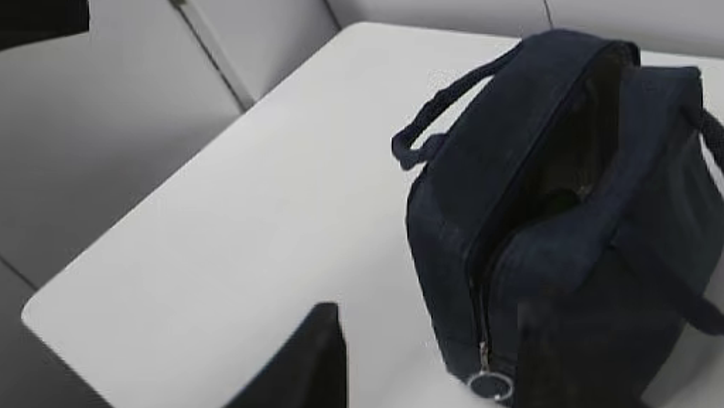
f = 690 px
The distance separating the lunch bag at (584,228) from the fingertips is 24.7 cm.
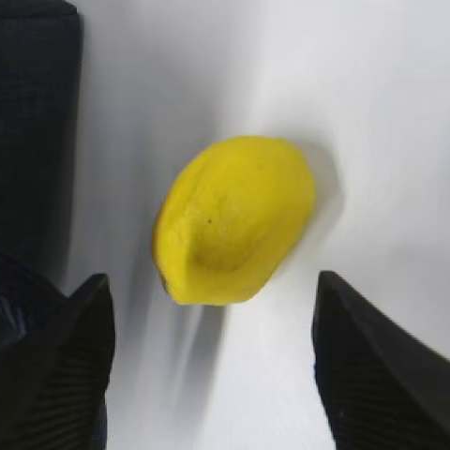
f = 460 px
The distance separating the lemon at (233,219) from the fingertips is 3.0 cm.
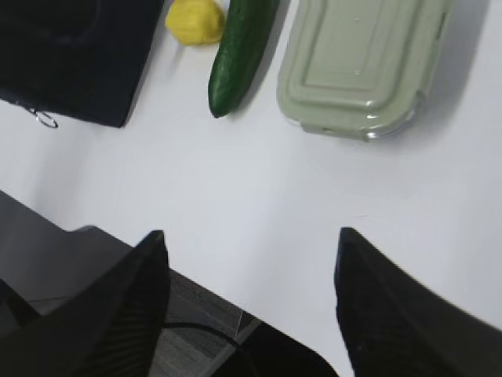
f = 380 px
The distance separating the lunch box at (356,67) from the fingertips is 18.3 cm.
